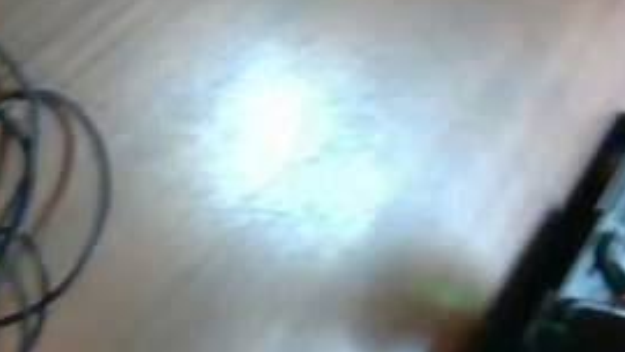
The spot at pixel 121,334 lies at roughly 0.327 metres from the camera.
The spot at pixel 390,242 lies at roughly 0.451 metres from the camera.
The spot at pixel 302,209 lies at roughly 0.399 metres from the camera.
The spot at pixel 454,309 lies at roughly 0.500 metres from the camera.
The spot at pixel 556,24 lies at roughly 0.557 metres from the camera.
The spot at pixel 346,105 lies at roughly 0.417 metres from the camera.
